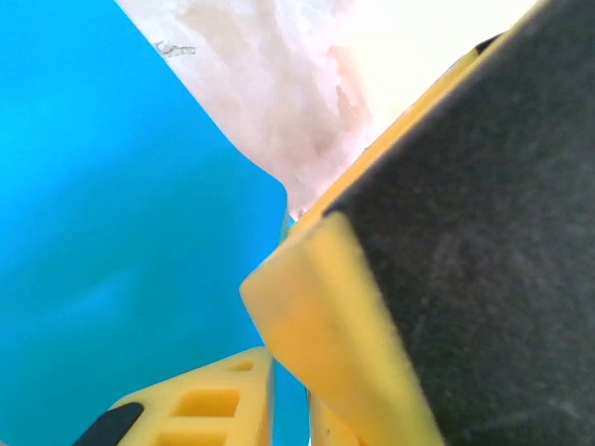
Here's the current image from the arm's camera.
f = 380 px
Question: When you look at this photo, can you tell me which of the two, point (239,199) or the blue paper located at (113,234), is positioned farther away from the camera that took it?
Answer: point (239,199)

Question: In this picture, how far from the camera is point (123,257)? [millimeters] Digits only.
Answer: 100

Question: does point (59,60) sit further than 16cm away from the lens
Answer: Nope.

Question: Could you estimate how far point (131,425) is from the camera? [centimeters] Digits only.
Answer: 5.6

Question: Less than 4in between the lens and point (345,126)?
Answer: Nope.

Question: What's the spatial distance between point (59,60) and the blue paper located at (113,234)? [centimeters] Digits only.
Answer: 4.8

